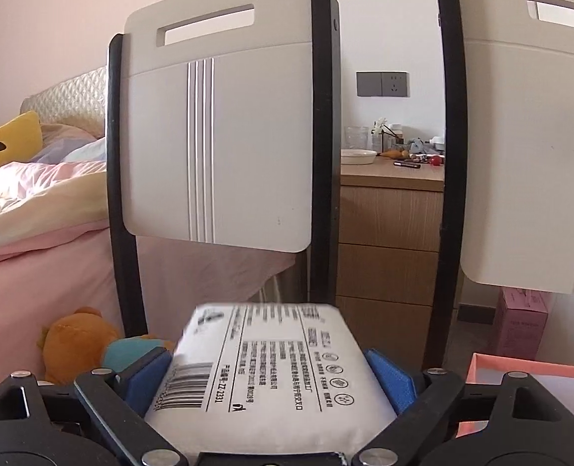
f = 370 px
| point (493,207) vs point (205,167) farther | point (205,167) |
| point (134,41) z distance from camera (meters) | 0.443 |
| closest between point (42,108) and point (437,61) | point (437,61) |
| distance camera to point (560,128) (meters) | 0.260 |
